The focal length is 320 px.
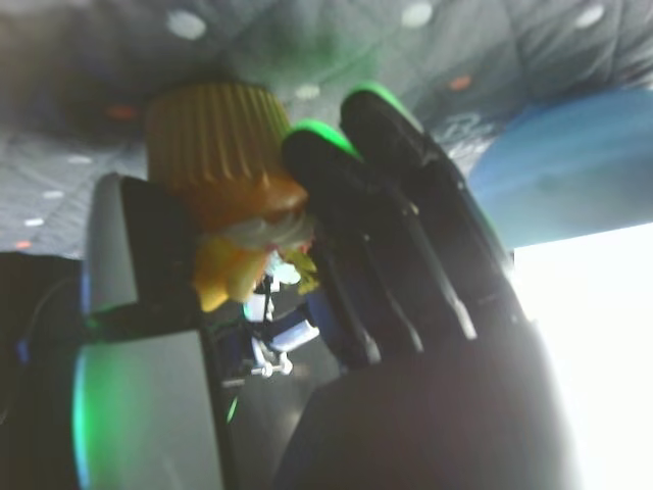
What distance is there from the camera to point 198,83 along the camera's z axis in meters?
0.093
